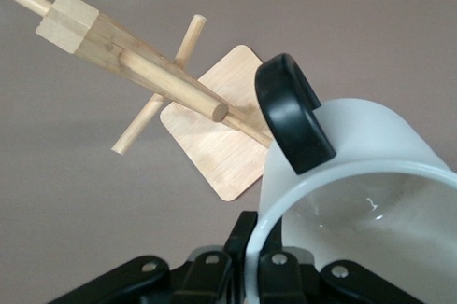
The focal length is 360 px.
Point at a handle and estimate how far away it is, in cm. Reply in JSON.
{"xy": [287, 97], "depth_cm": 11.1}
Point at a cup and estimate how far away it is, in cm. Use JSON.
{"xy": [357, 187], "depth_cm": 20.0}
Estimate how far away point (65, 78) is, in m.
0.54
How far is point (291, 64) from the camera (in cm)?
11.8
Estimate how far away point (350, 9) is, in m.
0.51
